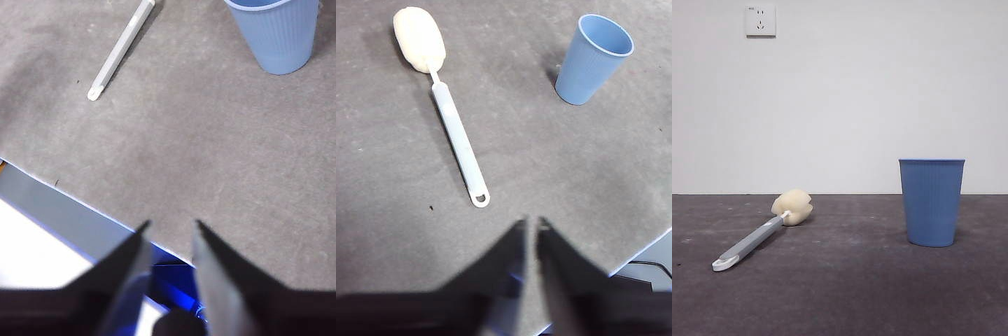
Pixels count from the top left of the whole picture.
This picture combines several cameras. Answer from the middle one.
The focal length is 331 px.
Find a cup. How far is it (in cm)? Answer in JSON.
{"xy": [592, 58], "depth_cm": 43.2}
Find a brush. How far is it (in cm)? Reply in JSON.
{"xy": [457, 139], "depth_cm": 37.6}
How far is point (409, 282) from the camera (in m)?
0.29
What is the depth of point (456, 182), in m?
0.36
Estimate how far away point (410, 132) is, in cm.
37.6
